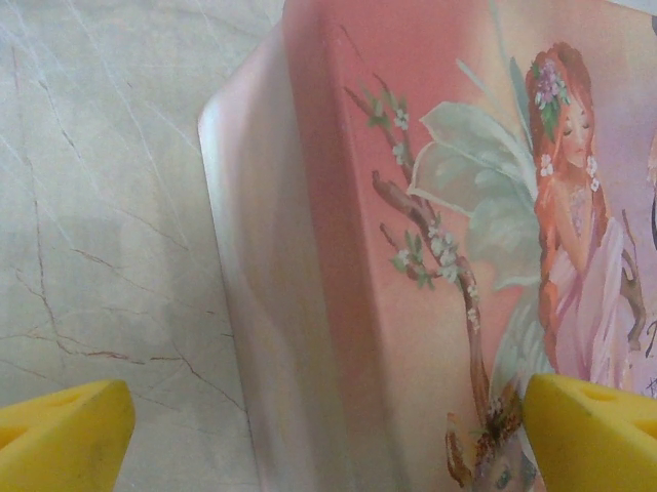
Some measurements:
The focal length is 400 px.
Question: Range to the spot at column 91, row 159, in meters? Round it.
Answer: 0.12 m

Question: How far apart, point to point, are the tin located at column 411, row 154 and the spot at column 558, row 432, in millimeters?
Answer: 63 mm

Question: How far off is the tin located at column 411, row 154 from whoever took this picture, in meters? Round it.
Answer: 0.08 m

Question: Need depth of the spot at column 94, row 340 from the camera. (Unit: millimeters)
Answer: 121 mm

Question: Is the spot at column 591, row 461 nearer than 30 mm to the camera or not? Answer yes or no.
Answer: no

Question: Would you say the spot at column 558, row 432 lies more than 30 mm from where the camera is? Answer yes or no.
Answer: yes

